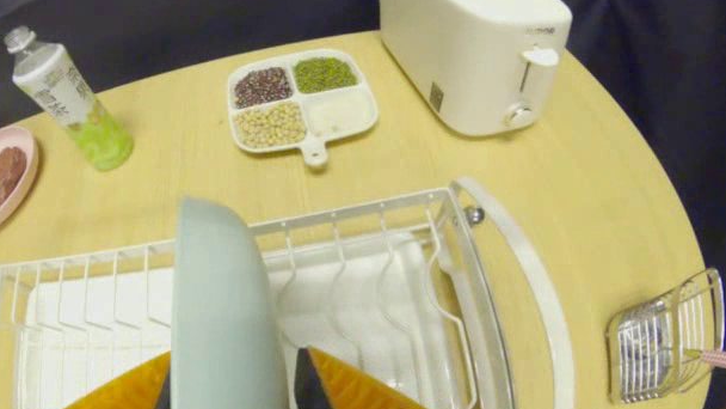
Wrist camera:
Can you estimate how far the divided tray located at [303, 105] is from the toaster located at [474, 44]? Use centimetres.

20.7

Can you estimate how far point [2, 384] is from point [465, 214]? Use centimetres.

45.6

Can you estimate how far point [40, 346] is from point [337, 404]? Use centimetres.

32.5

Can you estimate how far point [254, 160] is from point [348, 23]? Use centimetres.

34.4

Checking: how far is the toaster located at [474, 44] from my camera right now? Use centimetres.

29.0

